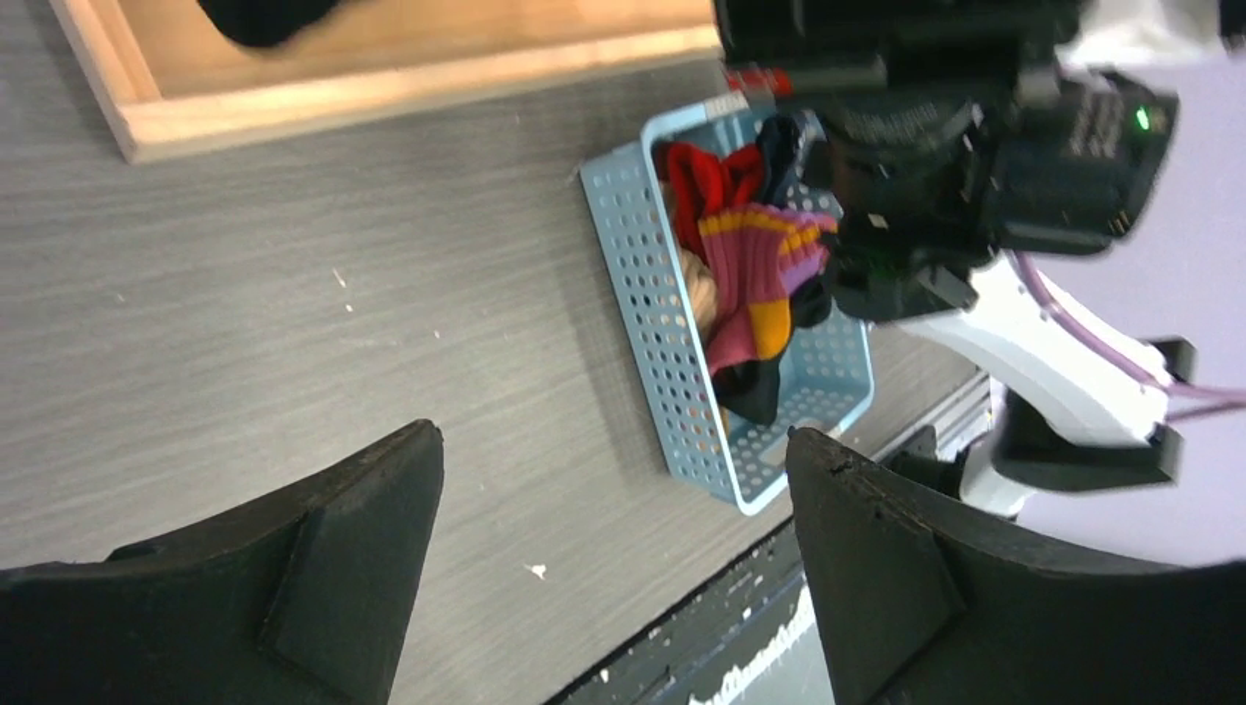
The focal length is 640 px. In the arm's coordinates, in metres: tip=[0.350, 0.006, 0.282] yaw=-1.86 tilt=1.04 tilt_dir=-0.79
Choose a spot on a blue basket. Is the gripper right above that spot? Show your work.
Blue basket: pixel (716, 466)
Spot straight below the gripper: (317, 382)
Gap right in the image: about 0.265 m
Gap up in the image: about -0.070 m
Image right, in the arm's axes = (cos(yaw), sin(yaw)) = (cos(-1.86), sin(-1.86)) = (-0.285, -0.958)
Image up, in the arm's axes = (-sin(yaw), cos(yaw)) = (0.958, -0.285)
Move = gap right * image right + gap up * image up = 0.265 * (-0.285, -0.958) + (-0.070) * (0.958, -0.285) = (-0.143, -0.234) m
Target = tip + move = (0.350, 0.006) + (-0.143, -0.234) = (0.207, -0.228) m
Distance to move = sqrt((-0.143)^2 + (-0.234)^2) = 0.274 m
Lined up (within 0.02 m)? 0.274 >= 0.02, so no
